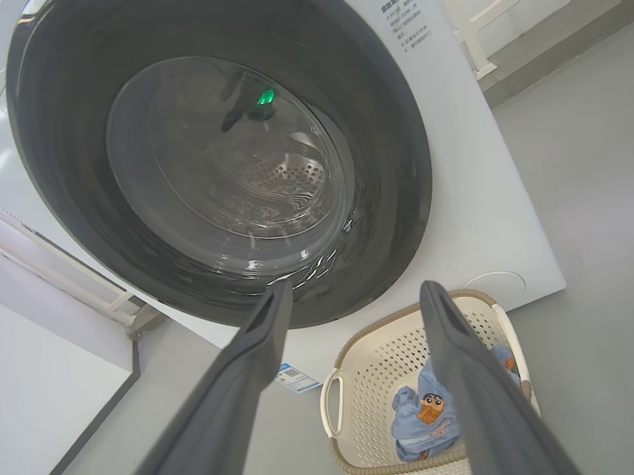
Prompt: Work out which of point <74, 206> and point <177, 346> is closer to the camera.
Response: Point <74, 206>

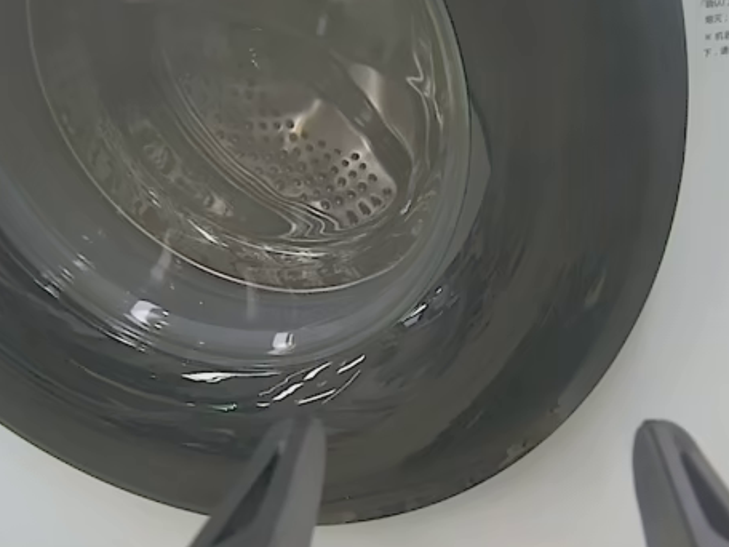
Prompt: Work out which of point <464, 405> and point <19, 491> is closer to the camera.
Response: Point <464, 405>

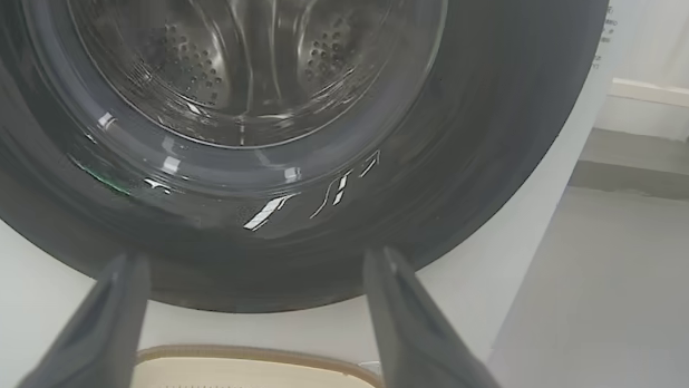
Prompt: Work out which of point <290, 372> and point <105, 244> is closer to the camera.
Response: Point <105, 244>

